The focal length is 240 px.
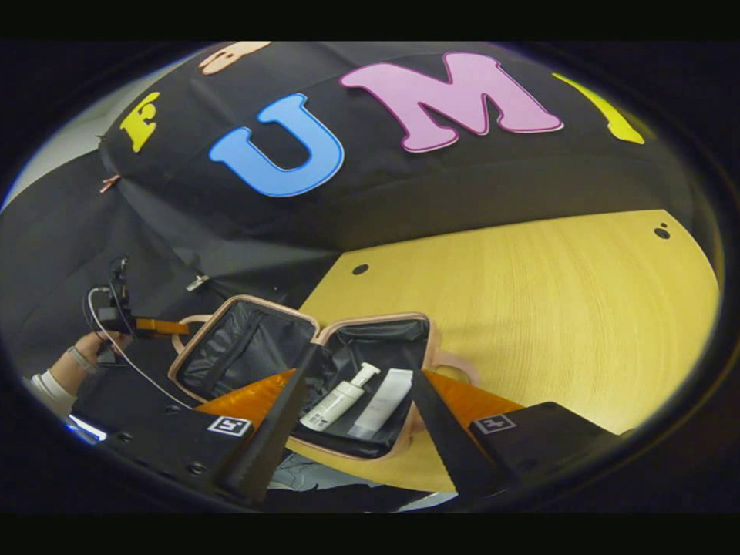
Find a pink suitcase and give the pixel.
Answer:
(324, 364)

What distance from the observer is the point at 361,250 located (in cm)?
78.1

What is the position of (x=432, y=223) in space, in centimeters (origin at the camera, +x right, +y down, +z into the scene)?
(17.6, -17.2, 62.4)

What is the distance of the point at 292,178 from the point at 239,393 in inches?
23.42

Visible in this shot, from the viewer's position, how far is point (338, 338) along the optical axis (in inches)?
16.31

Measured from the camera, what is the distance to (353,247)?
2.528ft

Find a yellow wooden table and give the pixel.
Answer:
(549, 308)

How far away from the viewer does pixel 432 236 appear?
2.186 ft

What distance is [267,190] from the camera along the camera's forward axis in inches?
21.90

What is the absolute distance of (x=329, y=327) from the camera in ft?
1.365

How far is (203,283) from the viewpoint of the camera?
632 mm

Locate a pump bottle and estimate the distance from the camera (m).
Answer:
(338, 396), 0.295 m

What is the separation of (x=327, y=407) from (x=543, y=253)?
1.867 ft

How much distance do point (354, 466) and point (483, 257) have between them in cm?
55.7

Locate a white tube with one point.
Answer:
[385,401]

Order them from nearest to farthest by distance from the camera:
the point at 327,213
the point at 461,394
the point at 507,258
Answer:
the point at 461,394 → the point at 507,258 → the point at 327,213

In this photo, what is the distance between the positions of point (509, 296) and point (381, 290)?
1.025 feet

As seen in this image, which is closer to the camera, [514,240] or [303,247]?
[514,240]

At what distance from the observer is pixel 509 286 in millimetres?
420

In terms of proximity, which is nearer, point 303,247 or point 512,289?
point 512,289

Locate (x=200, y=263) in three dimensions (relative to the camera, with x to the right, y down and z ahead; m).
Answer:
(-0.534, -0.066, 0.594)
